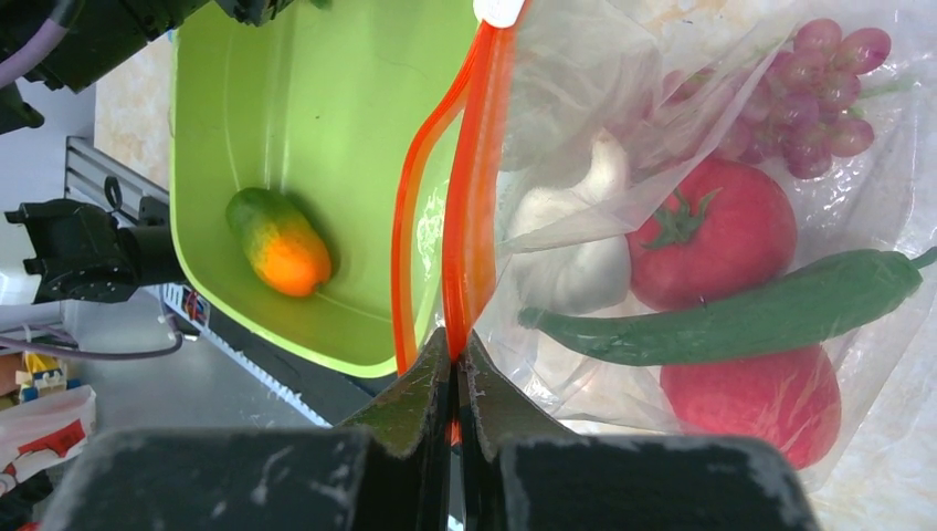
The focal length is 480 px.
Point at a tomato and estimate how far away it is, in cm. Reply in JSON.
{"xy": [714, 243], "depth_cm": 23.3}
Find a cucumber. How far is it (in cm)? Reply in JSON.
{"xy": [850, 288], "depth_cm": 21.2}
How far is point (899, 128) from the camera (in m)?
0.227
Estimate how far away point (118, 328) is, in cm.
63.6
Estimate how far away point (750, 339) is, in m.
0.210
